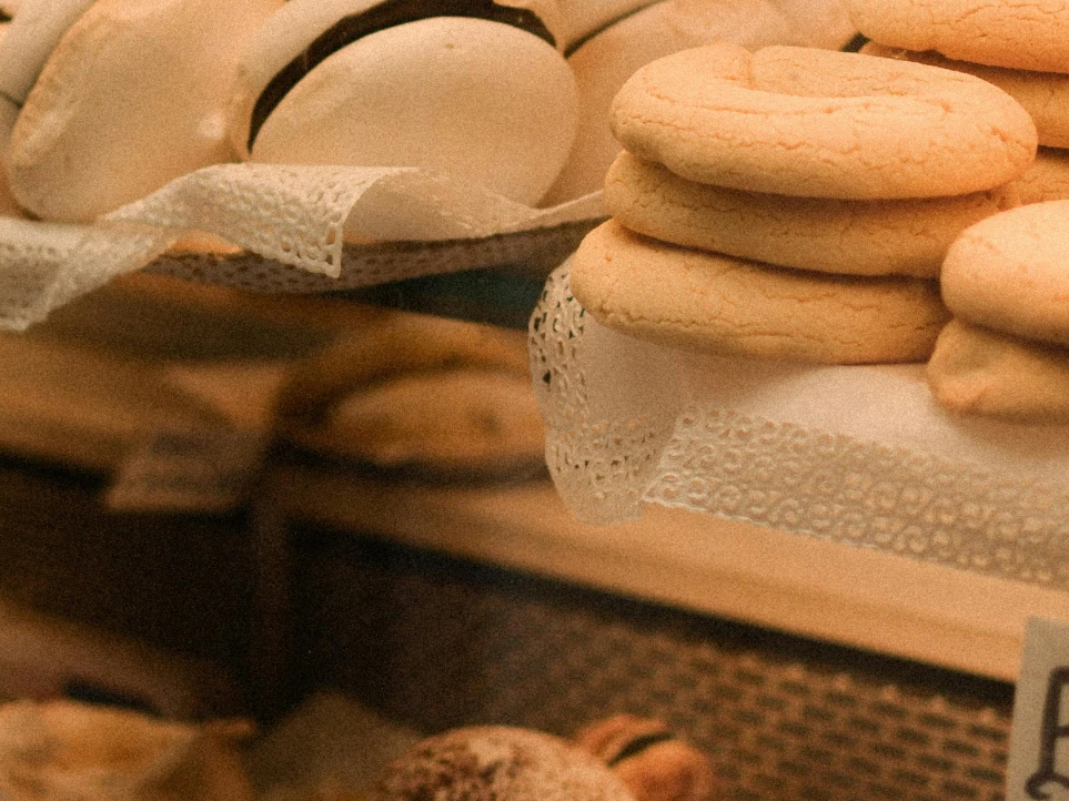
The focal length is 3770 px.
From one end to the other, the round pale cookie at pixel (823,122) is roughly 8.4 cm.
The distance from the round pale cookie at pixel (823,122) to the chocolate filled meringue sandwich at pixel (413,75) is 12.3 cm.
